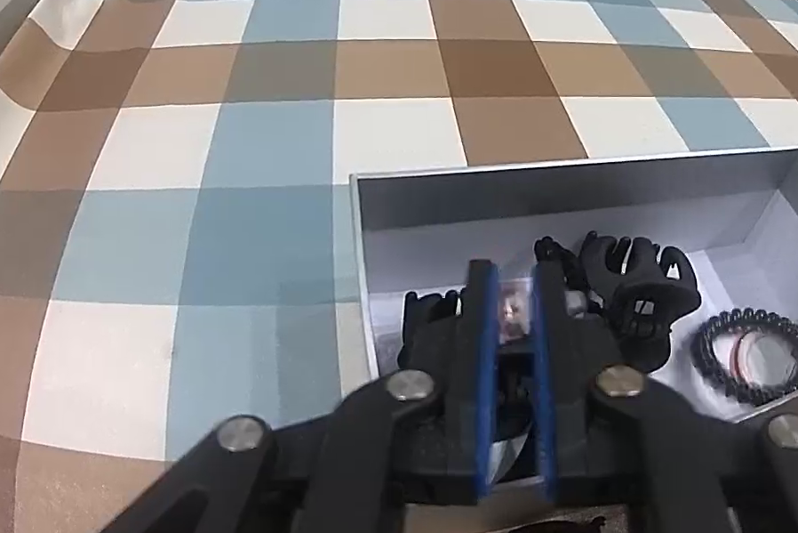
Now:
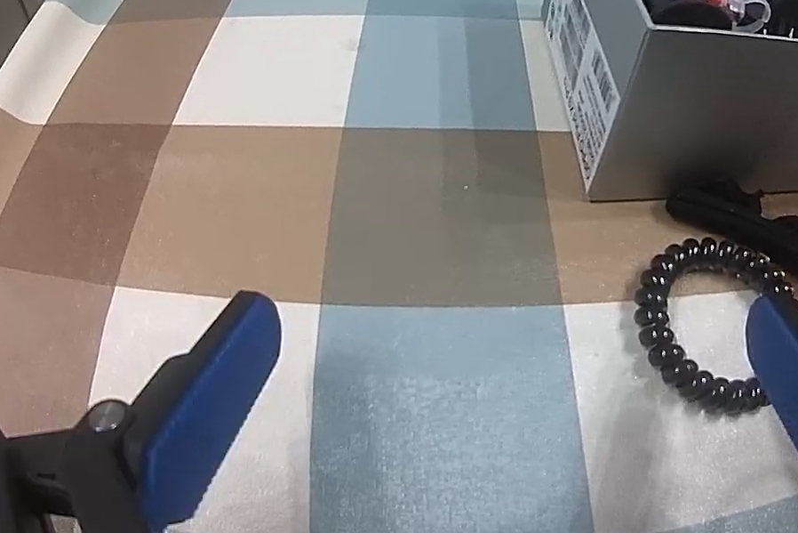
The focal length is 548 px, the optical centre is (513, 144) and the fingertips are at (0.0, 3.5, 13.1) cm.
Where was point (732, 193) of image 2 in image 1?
[569, 527]
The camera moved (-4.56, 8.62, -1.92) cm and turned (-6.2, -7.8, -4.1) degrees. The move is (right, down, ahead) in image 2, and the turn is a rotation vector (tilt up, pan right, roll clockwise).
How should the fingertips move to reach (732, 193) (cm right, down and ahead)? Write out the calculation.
In image 1: (569, 527)
Lens distortion: too large to triangulate
Estimated depth ≈ 16.2 cm
Right of the camera ≈ 6.9 cm
Down from the camera ≈ 1.5 cm
Offset = (right, down, depth) - fingertips = (6.9, 1.5, 16.2) - (0.0, 3.5, 13.1) = (6.9, -2.0, 3.1) cm
Would the fingertips close on that exact spot? no
